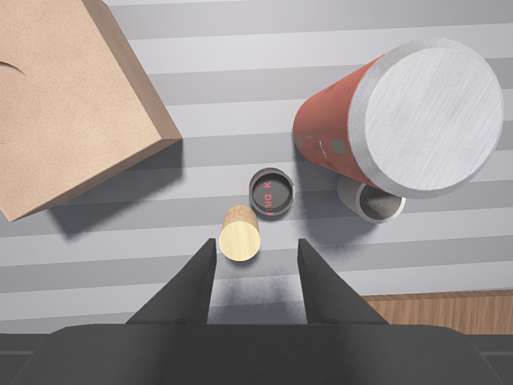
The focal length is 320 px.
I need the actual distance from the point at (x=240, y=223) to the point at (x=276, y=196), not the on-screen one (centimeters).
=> 5
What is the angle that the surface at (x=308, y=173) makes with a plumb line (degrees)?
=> 90
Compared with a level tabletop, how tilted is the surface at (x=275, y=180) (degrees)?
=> 0
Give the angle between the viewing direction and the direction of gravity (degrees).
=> 10
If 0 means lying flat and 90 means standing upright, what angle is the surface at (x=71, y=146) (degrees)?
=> 0
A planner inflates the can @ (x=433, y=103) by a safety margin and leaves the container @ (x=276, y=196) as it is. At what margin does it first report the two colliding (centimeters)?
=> 2
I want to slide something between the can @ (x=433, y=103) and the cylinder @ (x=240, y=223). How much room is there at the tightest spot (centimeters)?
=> 6
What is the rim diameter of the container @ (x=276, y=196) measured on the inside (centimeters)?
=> 3
